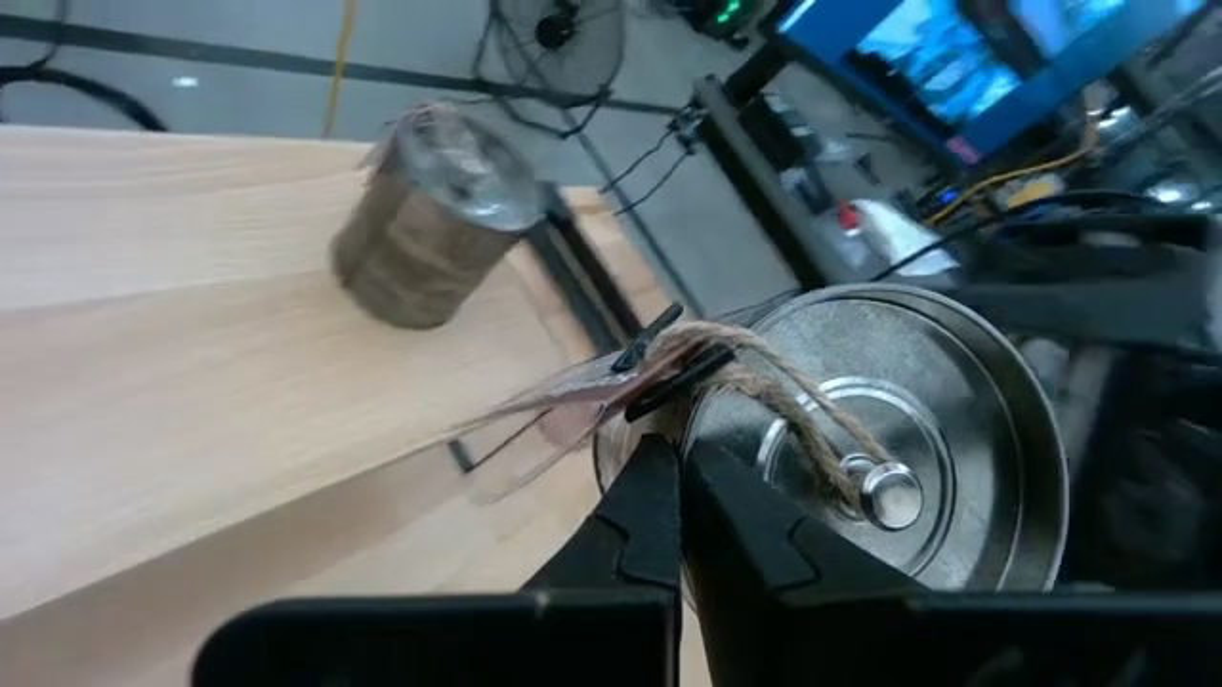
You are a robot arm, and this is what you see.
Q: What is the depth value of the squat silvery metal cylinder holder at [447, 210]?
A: 276 mm.
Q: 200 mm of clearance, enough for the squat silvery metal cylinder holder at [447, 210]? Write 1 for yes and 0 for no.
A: 1
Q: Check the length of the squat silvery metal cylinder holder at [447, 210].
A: 114 mm.
